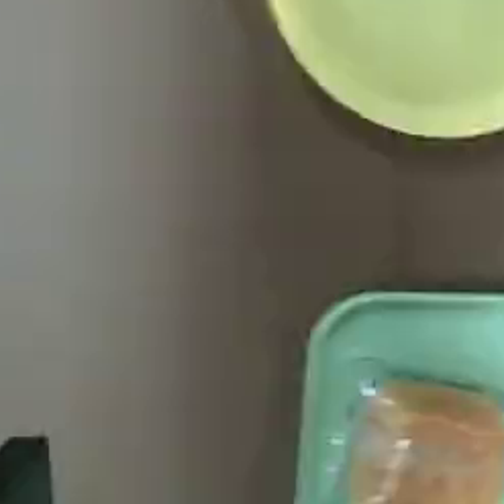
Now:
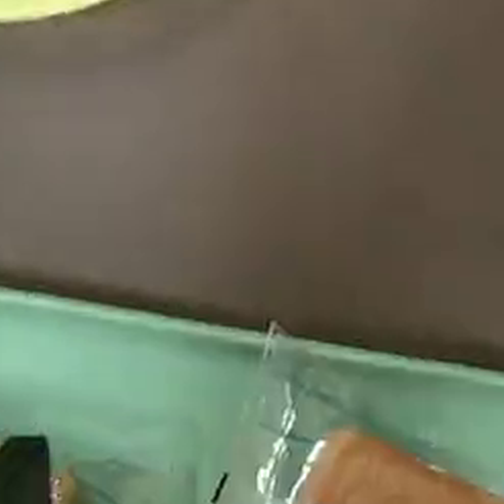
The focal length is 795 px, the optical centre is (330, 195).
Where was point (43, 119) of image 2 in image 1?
[472, 187]
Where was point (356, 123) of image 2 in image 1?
out of view
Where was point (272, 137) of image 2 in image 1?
out of view
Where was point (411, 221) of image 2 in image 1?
out of view
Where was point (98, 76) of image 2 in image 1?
out of view
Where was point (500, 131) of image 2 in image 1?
out of view
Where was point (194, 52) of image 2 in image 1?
out of view
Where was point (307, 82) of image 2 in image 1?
out of view
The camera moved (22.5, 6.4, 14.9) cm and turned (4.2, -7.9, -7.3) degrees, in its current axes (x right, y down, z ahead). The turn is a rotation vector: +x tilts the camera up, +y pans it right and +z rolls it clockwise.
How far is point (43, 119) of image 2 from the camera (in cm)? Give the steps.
Same point in image 1: (472, 187)
Lens distortion: small
Without the rotation = (472, 187) rotated by (-4.2, 7.9, 7.3) degrees = (585, 272)
Parallax in x = 585 − 43 = 542 px
Pixels from centre = 585 − 330 = 255 px
Depth = (focal length × move right − pixels from centre × move ahead) / parallax = (795 × 22.5 − 255 × 14.9) / 542 = (17887.5 − 3799.5) / 542 = 14088 / 542 = 26.0 cm
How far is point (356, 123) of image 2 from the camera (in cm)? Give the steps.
Same point in image 1: out of view, so can't triangulate
Depth by eye ≈ 25.9 cm
